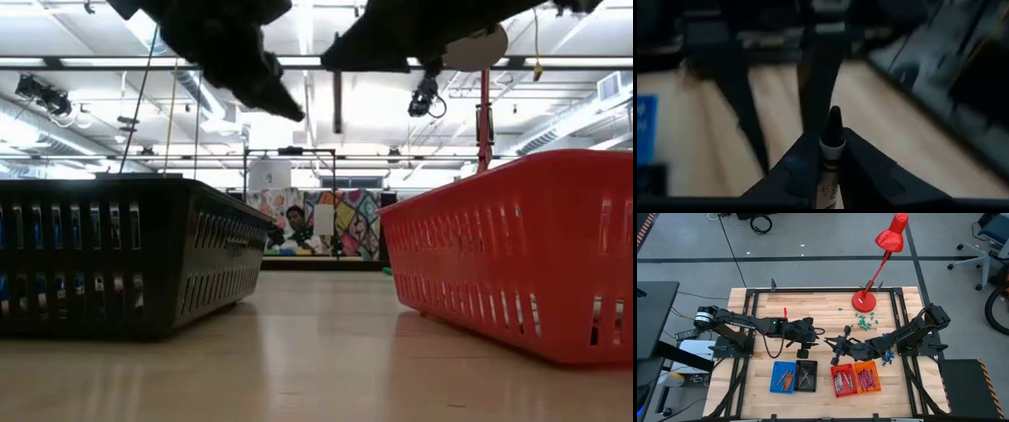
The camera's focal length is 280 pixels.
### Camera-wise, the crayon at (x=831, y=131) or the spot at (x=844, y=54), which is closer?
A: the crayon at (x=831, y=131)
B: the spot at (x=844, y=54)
A

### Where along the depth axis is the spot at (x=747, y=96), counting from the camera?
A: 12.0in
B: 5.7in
B

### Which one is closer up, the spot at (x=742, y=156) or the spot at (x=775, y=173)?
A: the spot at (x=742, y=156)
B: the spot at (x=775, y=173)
B

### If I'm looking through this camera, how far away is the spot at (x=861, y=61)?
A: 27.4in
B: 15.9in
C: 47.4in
A

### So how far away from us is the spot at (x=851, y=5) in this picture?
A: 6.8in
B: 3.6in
A

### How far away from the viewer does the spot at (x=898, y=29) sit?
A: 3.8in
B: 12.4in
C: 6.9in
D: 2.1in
C

